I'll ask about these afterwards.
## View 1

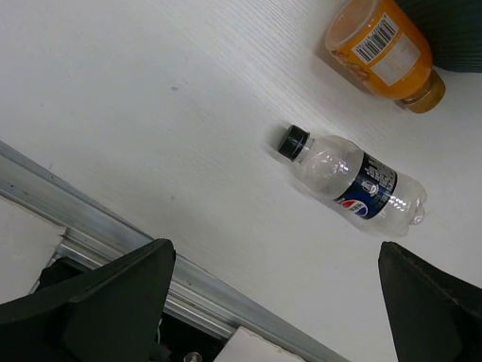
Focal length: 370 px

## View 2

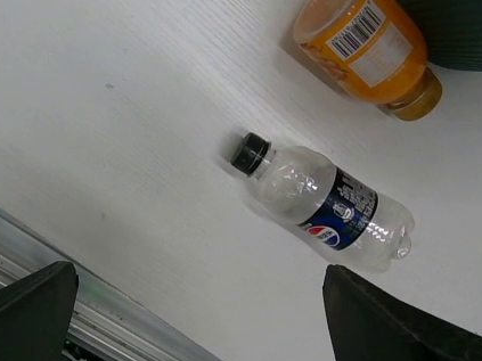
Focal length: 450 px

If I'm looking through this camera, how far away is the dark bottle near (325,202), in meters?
Approximately 0.333 m.

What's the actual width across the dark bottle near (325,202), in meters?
Around 0.056 m across.

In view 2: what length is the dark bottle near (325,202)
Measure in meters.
My estimate is 0.159 m.

